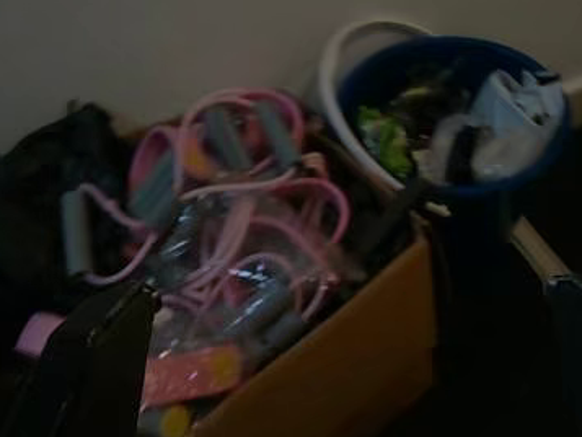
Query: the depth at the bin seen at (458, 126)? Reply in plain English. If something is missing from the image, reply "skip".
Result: The camera is 34.9 inches from the bin seen at (458, 126).
